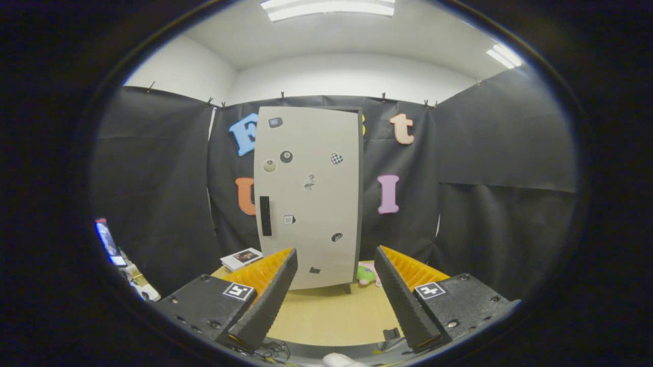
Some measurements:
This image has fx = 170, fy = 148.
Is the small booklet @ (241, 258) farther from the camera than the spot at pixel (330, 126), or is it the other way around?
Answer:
The small booklet @ (241, 258)
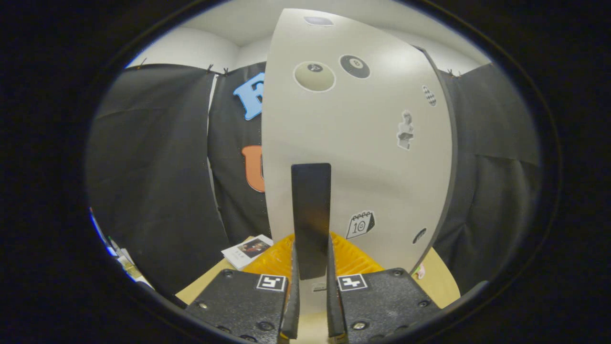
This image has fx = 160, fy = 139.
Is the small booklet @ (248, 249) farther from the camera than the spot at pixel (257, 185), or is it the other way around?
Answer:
The spot at pixel (257, 185)
